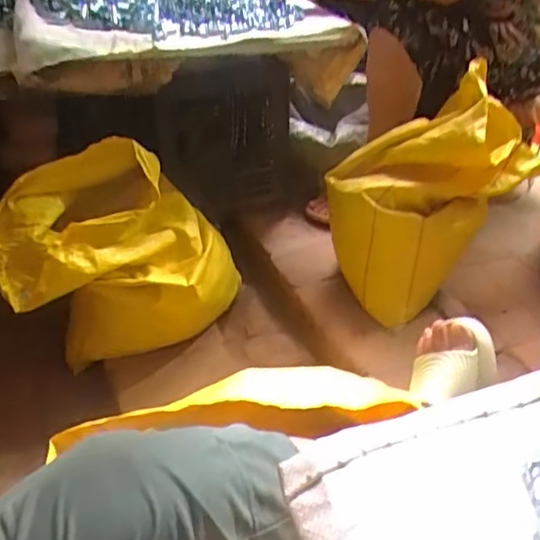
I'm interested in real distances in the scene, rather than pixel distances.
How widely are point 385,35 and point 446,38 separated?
0.452 ft

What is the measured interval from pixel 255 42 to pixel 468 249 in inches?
25.15

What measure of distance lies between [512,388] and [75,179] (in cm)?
81.1

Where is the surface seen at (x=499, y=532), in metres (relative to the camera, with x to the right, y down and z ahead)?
(0.106, 0.122, 0.264)

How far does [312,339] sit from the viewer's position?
3.603 feet

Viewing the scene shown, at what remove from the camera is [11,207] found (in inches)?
36.09

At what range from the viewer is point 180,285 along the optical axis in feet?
3.006

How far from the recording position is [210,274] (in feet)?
3.112

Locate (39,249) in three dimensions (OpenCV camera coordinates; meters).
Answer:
(-0.350, -0.031, 0.886)

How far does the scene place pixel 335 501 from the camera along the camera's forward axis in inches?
10.71

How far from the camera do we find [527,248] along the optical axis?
1.323m

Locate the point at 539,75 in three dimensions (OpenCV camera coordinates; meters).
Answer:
(0.666, -0.482, 1.389)

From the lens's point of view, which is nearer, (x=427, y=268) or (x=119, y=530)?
(x=119, y=530)

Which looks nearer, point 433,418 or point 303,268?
point 433,418

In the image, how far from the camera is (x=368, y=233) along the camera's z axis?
1.044 meters

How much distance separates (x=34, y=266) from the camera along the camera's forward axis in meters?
0.905

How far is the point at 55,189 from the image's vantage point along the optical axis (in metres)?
0.924

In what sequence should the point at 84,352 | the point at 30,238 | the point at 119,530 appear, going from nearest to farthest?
1. the point at 119,530
2. the point at 30,238
3. the point at 84,352

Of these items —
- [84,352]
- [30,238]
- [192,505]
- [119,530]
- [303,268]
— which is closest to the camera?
[119,530]

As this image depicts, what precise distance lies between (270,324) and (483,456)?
34.97 inches

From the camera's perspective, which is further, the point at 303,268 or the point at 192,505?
the point at 303,268

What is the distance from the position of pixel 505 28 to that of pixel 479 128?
0.463 m

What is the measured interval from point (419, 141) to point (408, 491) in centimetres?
86.5
